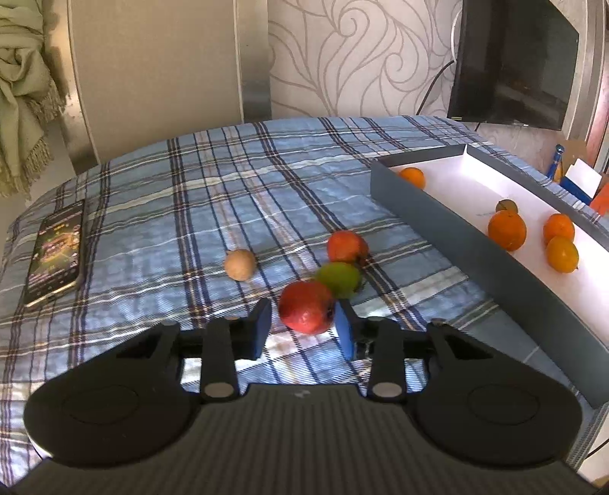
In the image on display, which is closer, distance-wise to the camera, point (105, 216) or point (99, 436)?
point (99, 436)

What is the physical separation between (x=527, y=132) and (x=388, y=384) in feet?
4.620

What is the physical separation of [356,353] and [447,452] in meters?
0.063

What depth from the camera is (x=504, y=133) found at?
2.813 ft

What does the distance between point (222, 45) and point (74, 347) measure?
0.479 meters

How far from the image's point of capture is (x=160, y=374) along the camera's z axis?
2.44 inches

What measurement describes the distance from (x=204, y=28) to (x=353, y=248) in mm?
442

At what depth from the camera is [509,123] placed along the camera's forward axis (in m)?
0.719

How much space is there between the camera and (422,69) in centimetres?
59.6

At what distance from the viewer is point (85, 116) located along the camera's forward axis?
357 mm

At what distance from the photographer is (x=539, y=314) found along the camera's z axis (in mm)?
140

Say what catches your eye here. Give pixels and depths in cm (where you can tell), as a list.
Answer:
- plaid bedcover (236, 182): 31.9 cm
- grey box (437, 213): 21.6 cm
- small tan fruit (239, 264): 20.0 cm
- green fruit (340, 278): 18.4 cm
- red fruit (306, 307): 14.6 cm
- phone (55, 248)

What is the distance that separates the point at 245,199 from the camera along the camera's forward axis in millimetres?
292

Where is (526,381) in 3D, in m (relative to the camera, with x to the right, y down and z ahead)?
(0.057, 0.037, 0.049)

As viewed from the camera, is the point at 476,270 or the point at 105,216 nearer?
the point at 476,270

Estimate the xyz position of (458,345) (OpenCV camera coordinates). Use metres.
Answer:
(0.050, 0.035, 0.078)

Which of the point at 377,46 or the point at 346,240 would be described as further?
the point at 377,46

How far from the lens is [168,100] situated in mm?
415
